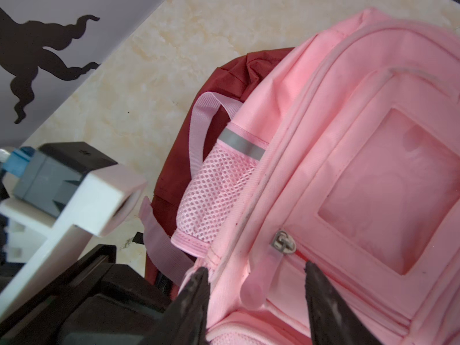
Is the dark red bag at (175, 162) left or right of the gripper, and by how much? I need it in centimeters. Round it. 10cm to the left.
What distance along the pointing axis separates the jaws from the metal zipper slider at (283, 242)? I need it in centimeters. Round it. Approximately 2cm.
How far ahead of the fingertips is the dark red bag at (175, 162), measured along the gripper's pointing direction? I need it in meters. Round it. Approximately 0.15m.
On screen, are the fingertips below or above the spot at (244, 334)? Above.
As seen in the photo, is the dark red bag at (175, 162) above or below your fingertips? Above.
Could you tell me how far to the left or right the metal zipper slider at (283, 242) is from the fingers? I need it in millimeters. 15mm to the right.
